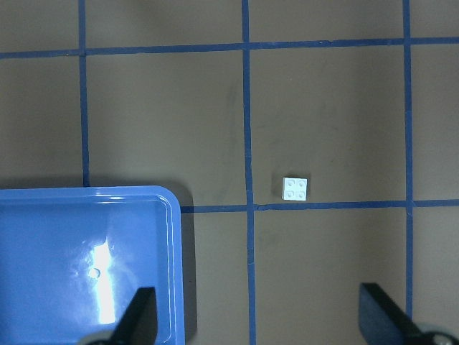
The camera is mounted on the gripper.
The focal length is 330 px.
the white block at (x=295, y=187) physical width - 3.4 centimeters
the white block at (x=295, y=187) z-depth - 47.8 centimeters
